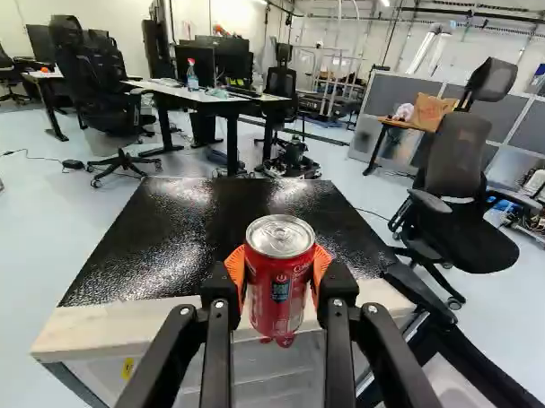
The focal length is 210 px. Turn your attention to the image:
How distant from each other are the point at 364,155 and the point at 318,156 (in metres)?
0.71

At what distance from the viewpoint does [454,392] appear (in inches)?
8.87

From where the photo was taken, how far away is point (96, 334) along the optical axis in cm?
20.2

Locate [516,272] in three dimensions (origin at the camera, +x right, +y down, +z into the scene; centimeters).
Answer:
(190.1, 52.9, 153.0)

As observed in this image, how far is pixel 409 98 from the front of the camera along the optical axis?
2.73 metres

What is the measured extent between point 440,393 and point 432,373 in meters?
0.02

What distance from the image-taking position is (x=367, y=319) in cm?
11.1

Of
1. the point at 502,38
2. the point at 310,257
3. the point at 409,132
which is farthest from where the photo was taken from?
the point at 502,38

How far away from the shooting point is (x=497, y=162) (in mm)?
2507

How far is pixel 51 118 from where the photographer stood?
2.71 metres

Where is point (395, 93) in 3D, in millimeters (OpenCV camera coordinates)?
(1600, -1426, 2802)

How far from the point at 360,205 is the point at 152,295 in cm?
220.2

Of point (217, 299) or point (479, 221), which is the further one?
point (479, 221)

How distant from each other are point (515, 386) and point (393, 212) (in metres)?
2.15

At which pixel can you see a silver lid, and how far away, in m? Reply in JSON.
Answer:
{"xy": [281, 235], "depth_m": 0.166}

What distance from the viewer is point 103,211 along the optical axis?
163.2 cm

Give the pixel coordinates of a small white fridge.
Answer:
(198, 377)

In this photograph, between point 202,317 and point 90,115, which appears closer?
point 202,317

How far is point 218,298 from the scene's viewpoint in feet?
0.41
